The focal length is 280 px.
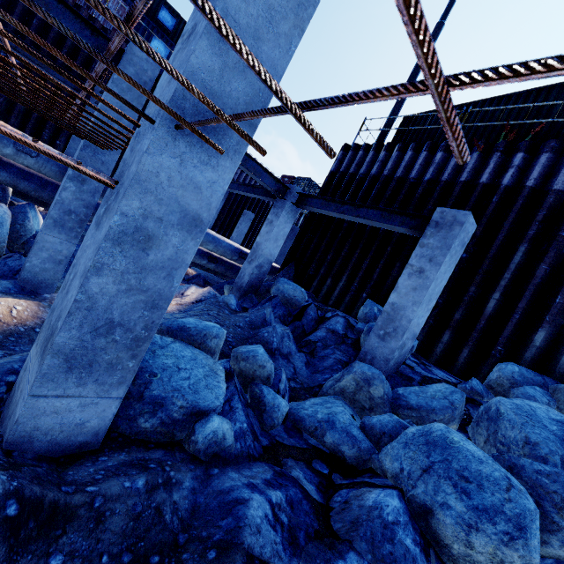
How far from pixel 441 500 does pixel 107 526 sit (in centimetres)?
239

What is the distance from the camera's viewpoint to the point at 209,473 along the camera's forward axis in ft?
7.63

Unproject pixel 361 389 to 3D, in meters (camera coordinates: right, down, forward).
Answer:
(1.24, 1.66, 4.37)

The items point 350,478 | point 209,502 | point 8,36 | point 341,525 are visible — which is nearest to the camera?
point 8,36

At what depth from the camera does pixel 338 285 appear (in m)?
9.49

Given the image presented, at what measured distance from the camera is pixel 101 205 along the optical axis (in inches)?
86.0

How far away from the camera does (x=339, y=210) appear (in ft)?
25.0

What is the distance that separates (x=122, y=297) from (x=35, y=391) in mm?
815

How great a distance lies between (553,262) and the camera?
19.9 feet

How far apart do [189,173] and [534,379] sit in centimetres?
683

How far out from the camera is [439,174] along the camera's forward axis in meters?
8.51

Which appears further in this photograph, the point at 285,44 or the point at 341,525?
the point at 341,525

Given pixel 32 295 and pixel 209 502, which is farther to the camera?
pixel 32 295

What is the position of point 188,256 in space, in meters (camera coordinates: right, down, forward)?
(-0.73, -0.20, 2.19)

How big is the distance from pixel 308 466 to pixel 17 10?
17253mm

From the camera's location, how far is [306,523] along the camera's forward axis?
2.13 meters

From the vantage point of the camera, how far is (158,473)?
6.76 feet

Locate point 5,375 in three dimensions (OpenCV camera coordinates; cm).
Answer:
(-248, 84, 253)

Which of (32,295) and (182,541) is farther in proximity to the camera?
(32,295)

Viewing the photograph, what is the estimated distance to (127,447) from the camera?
2395 millimetres

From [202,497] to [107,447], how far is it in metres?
0.91

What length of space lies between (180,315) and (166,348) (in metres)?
3.12

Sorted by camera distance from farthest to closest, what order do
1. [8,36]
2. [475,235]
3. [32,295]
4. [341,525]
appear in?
1. [475,235]
2. [32,295]
3. [341,525]
4. [8,36]
